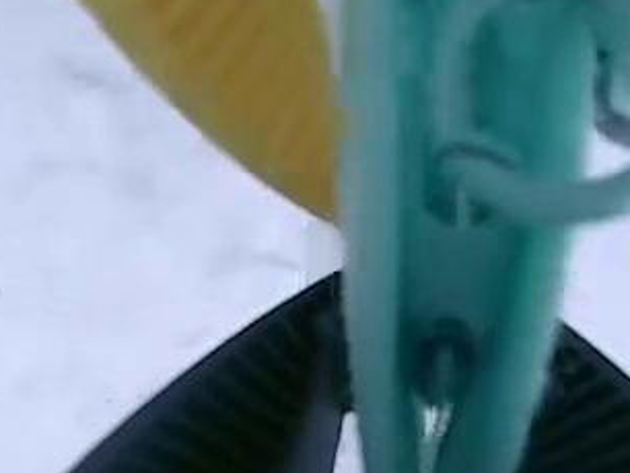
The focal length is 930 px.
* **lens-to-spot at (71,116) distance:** 28.0 cm
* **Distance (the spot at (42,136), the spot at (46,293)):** 5.1 cm
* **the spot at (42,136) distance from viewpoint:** 28.1 cm
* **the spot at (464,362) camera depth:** 11.3 cm
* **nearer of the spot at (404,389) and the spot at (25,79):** the spot at (404,389)
